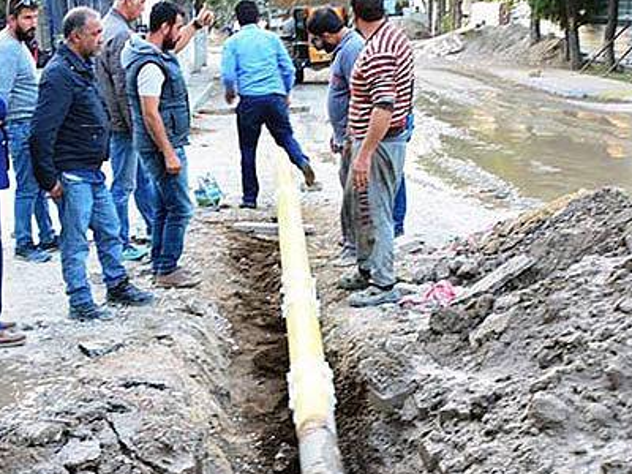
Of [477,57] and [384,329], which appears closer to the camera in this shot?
[384,329]

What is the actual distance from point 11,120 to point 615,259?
4.46 meters

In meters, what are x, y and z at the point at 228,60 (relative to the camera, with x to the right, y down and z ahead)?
(-0.80, -1.61, 9.55)

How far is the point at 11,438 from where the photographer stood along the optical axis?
4.62 meters

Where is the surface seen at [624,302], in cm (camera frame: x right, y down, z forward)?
(155, 33, 531)

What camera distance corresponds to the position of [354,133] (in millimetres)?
6708

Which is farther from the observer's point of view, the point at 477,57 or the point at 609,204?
the point at 477,57

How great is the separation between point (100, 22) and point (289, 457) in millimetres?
2761

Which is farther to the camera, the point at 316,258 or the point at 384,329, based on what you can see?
the point at 316,258

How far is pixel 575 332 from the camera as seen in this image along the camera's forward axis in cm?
522

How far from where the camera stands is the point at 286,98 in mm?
9706

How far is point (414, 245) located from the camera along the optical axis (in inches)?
331

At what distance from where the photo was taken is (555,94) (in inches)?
965

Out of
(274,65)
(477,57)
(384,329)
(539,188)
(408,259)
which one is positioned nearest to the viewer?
(384,329)

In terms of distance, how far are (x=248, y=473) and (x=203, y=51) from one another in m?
26.3

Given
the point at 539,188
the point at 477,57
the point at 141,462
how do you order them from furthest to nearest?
the point at 477,57 > the point at 539,188 > the point at 141,462

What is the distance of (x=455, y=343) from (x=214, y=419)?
1421 mm

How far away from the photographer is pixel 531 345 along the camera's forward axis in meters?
5.38

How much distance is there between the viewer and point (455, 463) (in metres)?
4.67

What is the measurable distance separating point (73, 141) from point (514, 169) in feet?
27.1

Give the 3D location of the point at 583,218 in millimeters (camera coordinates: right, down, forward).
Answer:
(1776, -121, 7007)

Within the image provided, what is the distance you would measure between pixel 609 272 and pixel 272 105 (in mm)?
4454

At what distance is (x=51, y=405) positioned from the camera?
506cm
